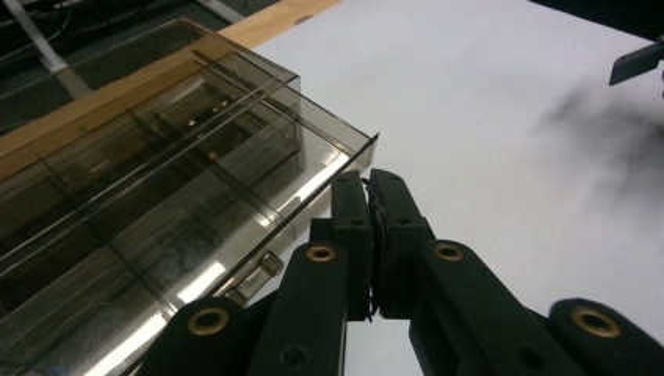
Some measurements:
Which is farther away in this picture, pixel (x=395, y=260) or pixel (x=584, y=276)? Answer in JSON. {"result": "pixel (x=584, y=276)"}
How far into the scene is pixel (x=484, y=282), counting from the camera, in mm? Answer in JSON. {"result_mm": 64}
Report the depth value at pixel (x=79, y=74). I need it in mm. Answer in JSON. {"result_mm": 245}
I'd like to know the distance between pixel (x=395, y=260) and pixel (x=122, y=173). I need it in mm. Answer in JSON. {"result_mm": 274}
